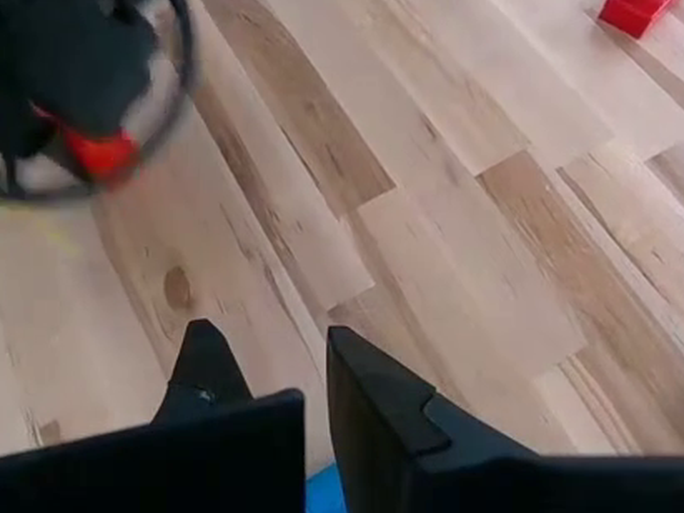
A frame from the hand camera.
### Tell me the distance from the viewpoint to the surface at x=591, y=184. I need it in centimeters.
About 34.6 cm.

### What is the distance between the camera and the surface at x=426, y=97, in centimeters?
About 37.3 cm.

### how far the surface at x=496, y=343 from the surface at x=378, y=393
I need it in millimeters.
About 253 mm.

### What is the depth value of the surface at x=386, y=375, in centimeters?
About 8.2 cm.

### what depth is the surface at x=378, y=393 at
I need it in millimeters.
About 76 mm.

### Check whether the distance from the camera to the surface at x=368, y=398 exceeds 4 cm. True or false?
True.

